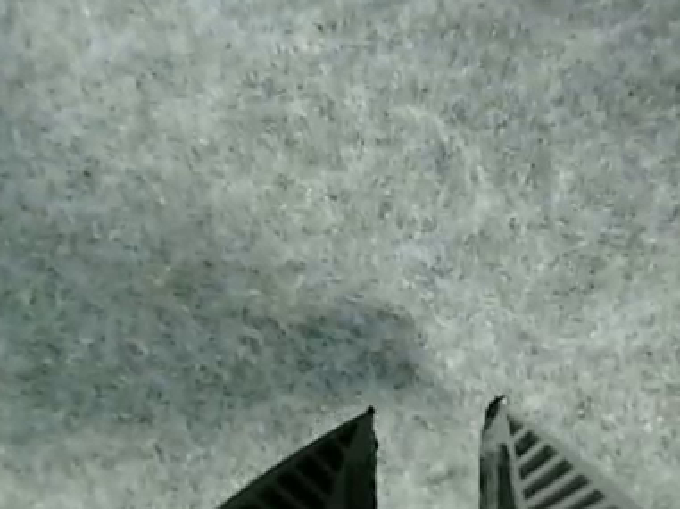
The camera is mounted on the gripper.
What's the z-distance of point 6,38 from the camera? Approximately 14.4 cm
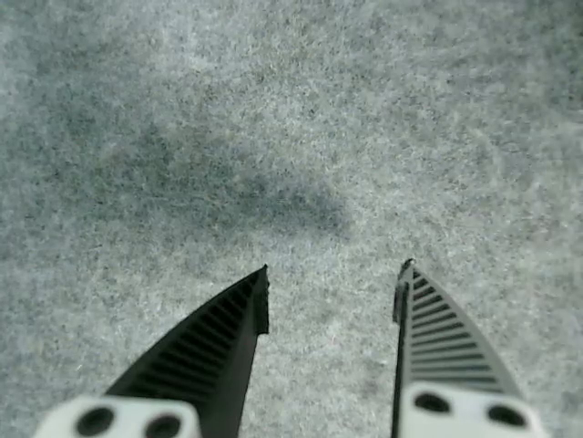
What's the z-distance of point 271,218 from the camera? Approximately 15.1 cm
